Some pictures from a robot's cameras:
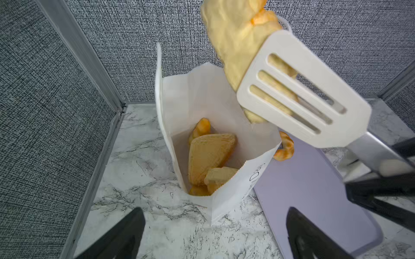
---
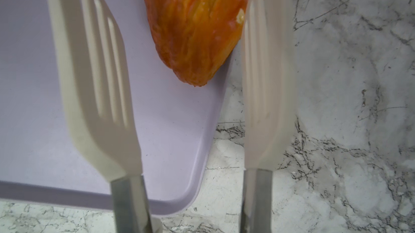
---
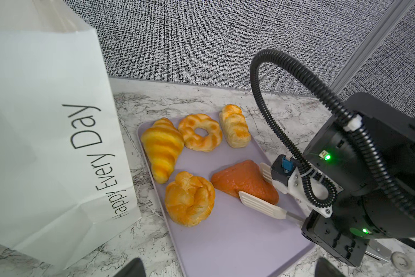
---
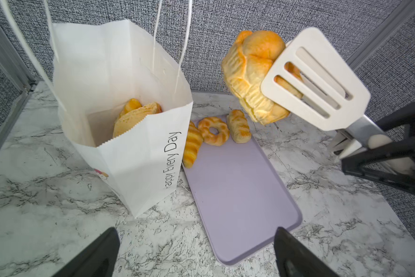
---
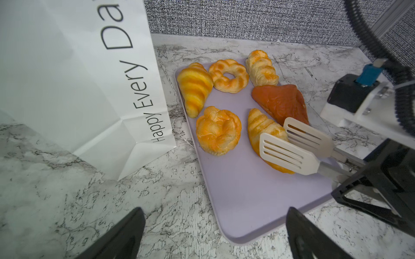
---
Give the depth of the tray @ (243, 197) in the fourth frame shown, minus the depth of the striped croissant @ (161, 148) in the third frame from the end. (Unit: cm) 8.5 centimeters
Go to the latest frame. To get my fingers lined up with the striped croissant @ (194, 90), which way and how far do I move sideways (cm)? left 3.7 centimeters
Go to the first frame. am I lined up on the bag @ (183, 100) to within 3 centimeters no
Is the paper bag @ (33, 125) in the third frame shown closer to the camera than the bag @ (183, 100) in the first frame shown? yes
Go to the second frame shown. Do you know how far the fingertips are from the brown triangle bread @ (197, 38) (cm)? 11.2 centimeters
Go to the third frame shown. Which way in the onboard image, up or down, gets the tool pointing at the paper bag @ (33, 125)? up
